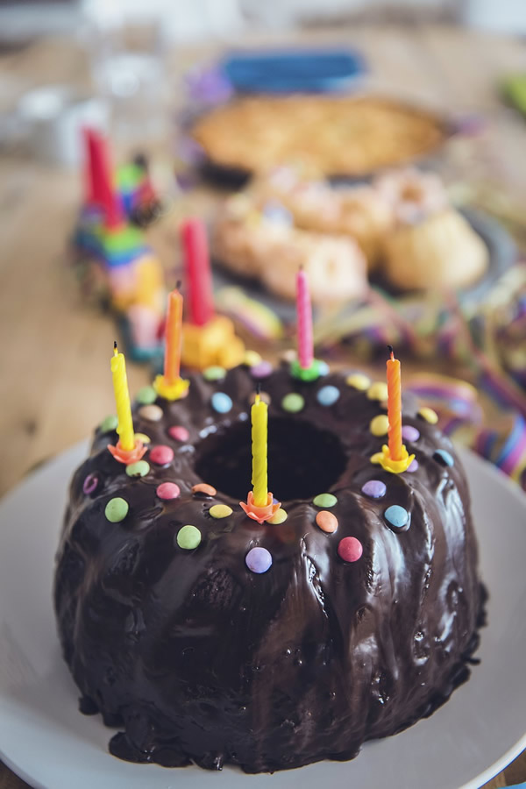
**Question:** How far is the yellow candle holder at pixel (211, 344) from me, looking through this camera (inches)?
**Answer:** 35.6

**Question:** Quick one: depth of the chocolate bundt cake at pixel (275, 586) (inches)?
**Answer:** 24.0

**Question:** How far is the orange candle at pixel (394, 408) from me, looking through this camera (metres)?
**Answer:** 0.622

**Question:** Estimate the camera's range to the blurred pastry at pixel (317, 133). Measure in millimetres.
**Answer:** 1324

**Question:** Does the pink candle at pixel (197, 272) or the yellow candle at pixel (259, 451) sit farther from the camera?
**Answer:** pink candle

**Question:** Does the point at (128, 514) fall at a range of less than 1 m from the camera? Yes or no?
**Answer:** Yes

